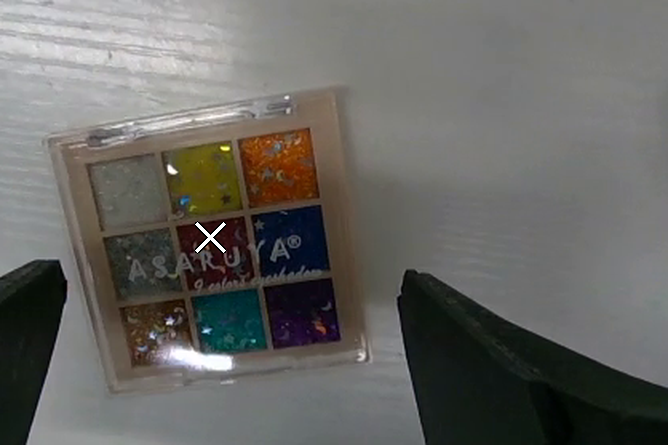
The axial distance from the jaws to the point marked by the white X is 0.6 inches.
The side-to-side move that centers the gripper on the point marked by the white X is 0.2 inches left.
